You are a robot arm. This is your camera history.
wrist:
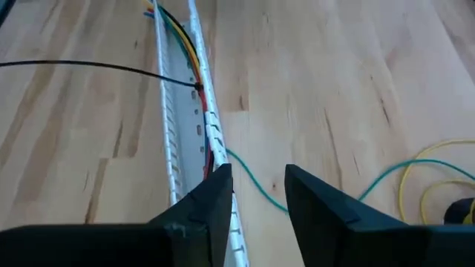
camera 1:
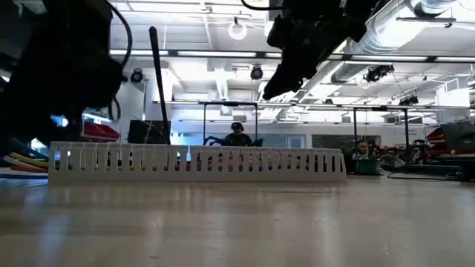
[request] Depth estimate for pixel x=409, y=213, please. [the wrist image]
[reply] 22.6 cm.
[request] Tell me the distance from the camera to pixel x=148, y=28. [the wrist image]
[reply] 36.4 cm.
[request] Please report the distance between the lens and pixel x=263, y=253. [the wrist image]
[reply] 22.3 cm.
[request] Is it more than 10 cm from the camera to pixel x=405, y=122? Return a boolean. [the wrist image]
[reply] True
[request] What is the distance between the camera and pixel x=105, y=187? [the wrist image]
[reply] 26.3 cm.
